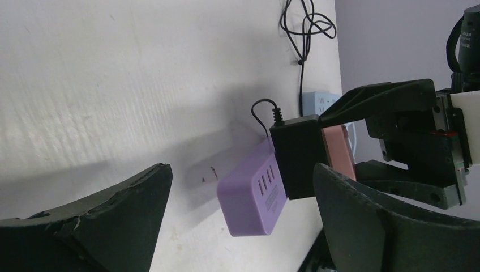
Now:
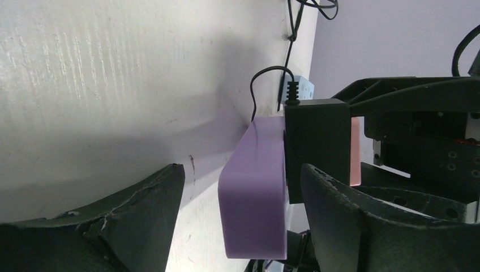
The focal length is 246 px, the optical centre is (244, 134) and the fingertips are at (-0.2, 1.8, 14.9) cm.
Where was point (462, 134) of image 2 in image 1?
[434, 126]
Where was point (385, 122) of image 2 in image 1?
[380, 122]
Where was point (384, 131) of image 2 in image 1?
[381, 131]
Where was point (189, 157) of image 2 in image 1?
[210, 168]
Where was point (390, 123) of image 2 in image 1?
[383, 122]
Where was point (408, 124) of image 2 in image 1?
[394, 122]
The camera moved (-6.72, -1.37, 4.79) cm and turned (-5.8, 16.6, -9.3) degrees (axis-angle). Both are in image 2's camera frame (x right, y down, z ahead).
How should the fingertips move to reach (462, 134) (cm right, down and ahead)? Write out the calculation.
Same point in image 1: (434, 126)
Lens distortion: small
Corrected for the turn = (434, 126) rotated by (5.8, -16.6, 9.3) degrees = (340, 125)
Parallax in x = 340 - 462 = -122 px
Pixels from centre = 340 - 244 = 96 px
Depth = (focal length * move right - pixels from centre * move ahead) / parallax = (246 * (-6.72) - 96 * 4.79) / (-122) = (-1653.12 - 459.84) / (-122) = -2112.96 / (-122) = 17.3 cm
Right of the camera ≈ 15.5 cm
Down from the camera ≈ 0.0 cm
From the fingertips = (right, down, depth) - fingertips = (15.5, 0.0, 17.3) - (-0.2, 1.8, 14.9) = (15.7, -1.8, 2.4) cm
Is that point where the fingertips would close? no
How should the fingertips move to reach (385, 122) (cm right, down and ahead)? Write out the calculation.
Same point in image 1: (380, 122)
Lens distortion: small
Corrected for the turn = (380, 122) rotated by (5.8, -16.6, 9.3) degrees = (301, 114)
Parallax in x = 301 - 385 = -84 px
Pixels from centre = 301 - 244 = 57 px
Depth = (focal length * move right - pixels from centre * move ahead) / parallax = (246 * (-6.72) - 57 * 4.79) / (-84) = (-1653.12 - 273.03) / (-84) = -1926.15 / (-84) = 22.9 cm
Right of the camera = (x - centre x) * depth / focal length = (385 - 244) * 22.9 / 246 = 13.1 cm
Down from the camera = (y - centre y) * depth / focal length = (122 - 134) * 22.9 / 246 = -1.1 cm
From the fingertips = (right, down, depth) - fingertips = (13.1, -1.1, 22.9) - (-0.2, 1.8, 14.9) = (13.3, -2.9, 8.0) cm
Is that point where the fingertips would close? no
